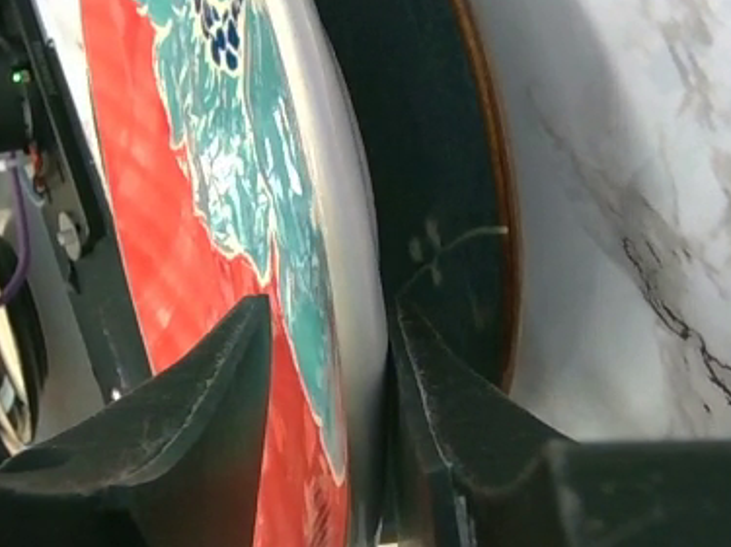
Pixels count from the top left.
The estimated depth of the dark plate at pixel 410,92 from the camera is 15.7 cm.
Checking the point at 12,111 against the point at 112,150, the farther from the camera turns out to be the point at 12,111.
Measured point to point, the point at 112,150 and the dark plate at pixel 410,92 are 16.3 cm apart.
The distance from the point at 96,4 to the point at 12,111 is 19.9 cm.
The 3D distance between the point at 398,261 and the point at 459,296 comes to 2.7 cm.
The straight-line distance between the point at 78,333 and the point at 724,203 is 46.5 cm.
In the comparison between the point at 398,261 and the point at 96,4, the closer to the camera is the point at 398,261.
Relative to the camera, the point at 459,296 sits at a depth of 16.6 cm.
